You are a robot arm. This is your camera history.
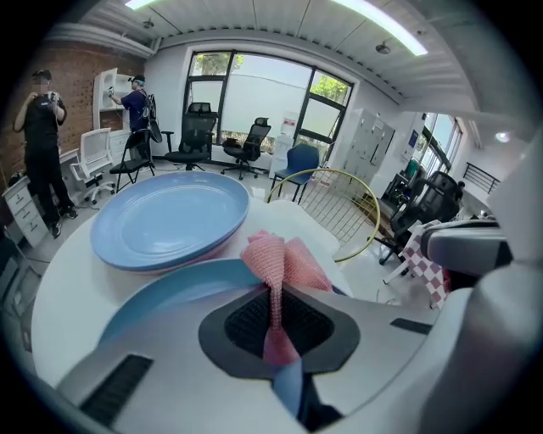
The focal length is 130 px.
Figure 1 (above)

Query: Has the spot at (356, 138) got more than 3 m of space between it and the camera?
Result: no
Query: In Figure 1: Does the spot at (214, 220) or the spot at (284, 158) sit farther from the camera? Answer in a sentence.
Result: Between the spot at (214, 220) and the spot at (284, 158), the one lying at greater depth is the spot at (284, 158).
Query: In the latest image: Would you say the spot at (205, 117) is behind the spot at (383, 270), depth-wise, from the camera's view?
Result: yes
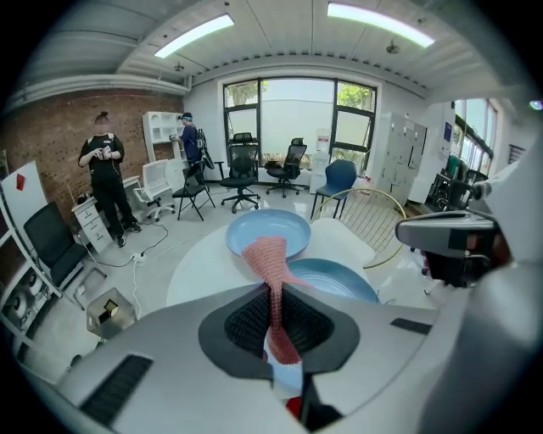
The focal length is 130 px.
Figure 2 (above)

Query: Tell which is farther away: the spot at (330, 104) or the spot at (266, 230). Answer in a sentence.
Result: Looking at the spot at (330, 104) and the spot at (266, 230), the one further back is the spot at (330, 104).
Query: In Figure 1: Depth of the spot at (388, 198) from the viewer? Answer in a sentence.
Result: The spot at (388, 198) sits 2.69 m from the camera.
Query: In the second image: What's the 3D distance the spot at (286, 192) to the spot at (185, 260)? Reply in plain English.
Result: Straight-line distance, the spot at (286, 192) to the spot at (185, 260): 2.39 m.
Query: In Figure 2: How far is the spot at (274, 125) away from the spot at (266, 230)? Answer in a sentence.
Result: The straight-line distance between the spot at (274, 125) and the spot at (266, 230) is 2.97 m.
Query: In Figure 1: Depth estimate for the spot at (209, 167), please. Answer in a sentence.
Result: The spot at (209, 167) sits 2.30 m from the camera.
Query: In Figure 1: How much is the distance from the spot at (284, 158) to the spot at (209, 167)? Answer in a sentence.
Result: The direct distance between the spot at (284, 158) and the spot at (209, 167) works out to 1.47 m.
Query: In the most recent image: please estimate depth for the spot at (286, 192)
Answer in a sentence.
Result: The distance between the lens and the spot at (286, 192) is 2.55 m.
